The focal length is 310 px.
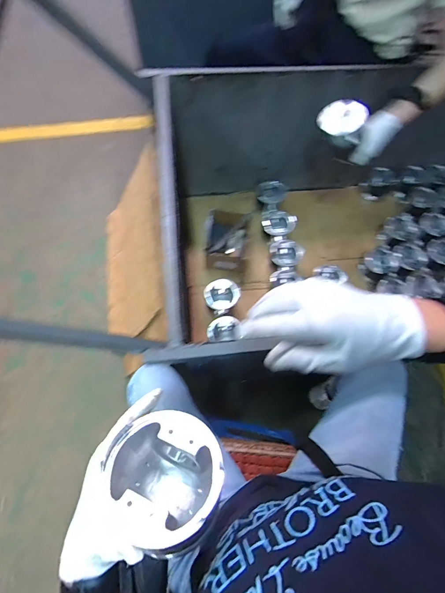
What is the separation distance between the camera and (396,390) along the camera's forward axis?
2.144 ft

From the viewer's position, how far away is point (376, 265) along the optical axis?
1.036 metres

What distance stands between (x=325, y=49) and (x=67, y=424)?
1.470 metres

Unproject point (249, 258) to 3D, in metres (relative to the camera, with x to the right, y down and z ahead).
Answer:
(0.096, -0.136, 1.103)

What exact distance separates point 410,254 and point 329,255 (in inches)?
10.43

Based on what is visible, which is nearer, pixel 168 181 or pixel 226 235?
pixel 168 181

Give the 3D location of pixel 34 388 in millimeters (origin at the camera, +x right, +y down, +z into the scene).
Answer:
(-651, 320, 1056)

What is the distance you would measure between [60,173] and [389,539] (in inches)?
61.27

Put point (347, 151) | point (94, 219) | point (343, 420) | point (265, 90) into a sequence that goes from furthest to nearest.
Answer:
point (94, 219), point (265, 90), point (347, 151), point (343, 420)

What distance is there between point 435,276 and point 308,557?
103.2 cm

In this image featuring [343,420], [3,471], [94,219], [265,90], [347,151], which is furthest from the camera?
[94,219]

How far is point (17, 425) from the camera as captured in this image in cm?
104.4

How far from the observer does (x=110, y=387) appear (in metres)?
1.158

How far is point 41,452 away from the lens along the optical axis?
1036 millimetres

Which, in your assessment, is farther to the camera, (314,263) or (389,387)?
(314,263)

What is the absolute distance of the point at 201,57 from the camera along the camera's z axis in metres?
1.089

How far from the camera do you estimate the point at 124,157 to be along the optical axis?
1.366m

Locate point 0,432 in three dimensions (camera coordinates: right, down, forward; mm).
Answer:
(-758, 463, 1041)

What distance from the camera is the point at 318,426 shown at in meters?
0.641

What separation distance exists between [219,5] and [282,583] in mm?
1353

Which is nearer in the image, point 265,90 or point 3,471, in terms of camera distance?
point 265,90

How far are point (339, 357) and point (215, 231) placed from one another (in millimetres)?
910

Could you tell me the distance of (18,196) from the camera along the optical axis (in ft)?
4.259
